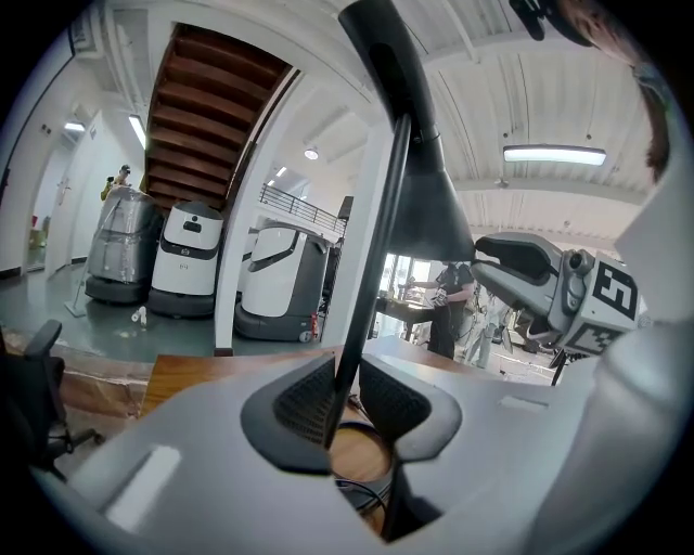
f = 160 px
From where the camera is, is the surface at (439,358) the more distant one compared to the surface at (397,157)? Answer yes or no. yes
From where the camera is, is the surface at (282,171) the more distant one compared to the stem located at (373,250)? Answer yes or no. yes
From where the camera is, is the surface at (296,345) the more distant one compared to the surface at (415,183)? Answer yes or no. yes
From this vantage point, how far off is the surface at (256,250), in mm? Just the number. 1330
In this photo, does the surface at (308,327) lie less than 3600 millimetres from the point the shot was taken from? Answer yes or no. yes
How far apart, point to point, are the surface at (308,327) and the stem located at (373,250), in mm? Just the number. 1538
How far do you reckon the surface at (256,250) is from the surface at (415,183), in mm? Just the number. 1480
